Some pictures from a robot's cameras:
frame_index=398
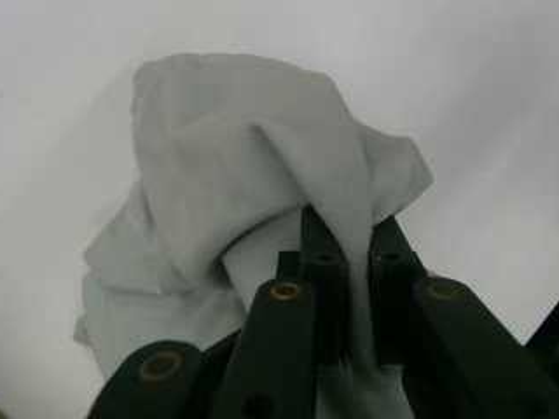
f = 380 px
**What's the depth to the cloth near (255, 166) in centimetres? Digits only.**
11.4

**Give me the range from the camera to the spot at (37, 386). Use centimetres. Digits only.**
26.3

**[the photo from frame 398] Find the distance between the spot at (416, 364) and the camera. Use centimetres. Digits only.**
6.9

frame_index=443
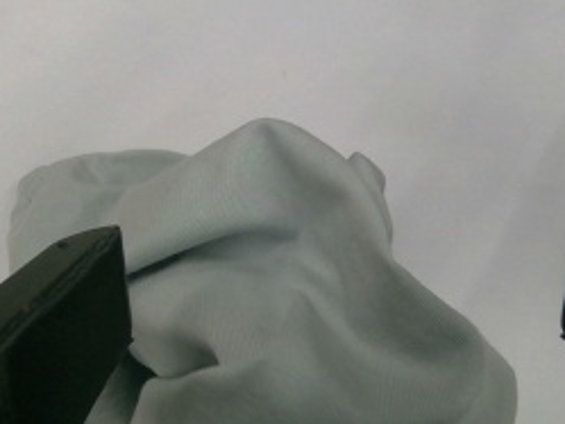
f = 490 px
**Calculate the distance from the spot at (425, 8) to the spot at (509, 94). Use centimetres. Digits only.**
9.1

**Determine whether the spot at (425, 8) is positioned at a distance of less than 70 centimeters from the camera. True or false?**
True

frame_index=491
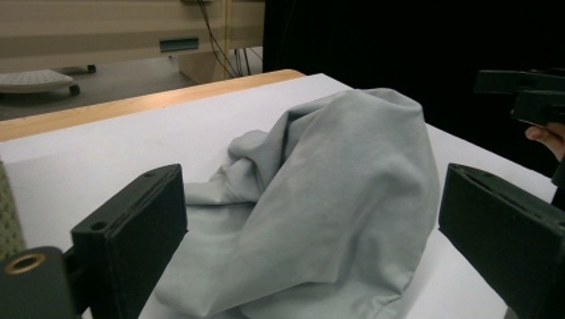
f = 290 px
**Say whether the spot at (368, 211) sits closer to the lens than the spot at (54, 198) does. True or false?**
True

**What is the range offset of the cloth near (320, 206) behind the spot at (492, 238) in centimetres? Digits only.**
12.3

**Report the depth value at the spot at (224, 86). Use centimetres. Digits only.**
59.6

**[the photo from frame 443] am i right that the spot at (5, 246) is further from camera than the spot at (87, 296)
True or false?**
True

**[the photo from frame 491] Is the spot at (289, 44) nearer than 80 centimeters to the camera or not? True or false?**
False

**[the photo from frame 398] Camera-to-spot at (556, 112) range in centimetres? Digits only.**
27.5

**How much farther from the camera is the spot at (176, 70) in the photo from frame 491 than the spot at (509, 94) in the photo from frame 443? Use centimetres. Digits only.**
168.7

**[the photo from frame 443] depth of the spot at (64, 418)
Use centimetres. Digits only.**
7.3

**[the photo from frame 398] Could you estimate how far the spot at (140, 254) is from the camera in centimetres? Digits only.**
23.2

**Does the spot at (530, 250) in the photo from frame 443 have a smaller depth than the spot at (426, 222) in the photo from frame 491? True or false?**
False

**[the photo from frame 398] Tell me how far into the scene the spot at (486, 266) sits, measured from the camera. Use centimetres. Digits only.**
27.1

